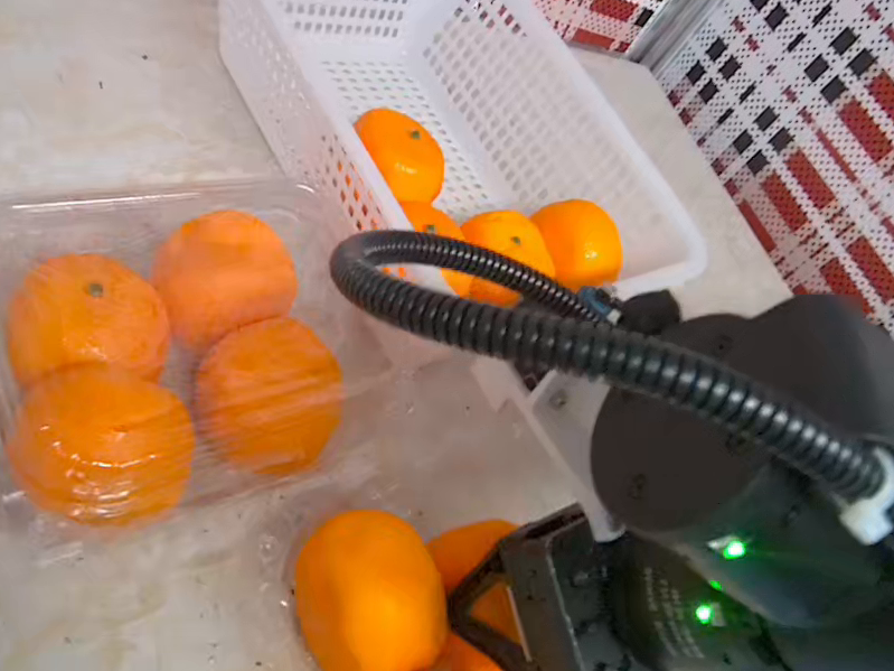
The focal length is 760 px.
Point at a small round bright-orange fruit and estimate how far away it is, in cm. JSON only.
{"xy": [267, 373], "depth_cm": 36.4}
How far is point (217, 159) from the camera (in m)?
0.503
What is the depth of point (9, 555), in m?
0.323
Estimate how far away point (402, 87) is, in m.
0.648
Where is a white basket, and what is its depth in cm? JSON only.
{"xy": [373, 5], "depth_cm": 62.4}
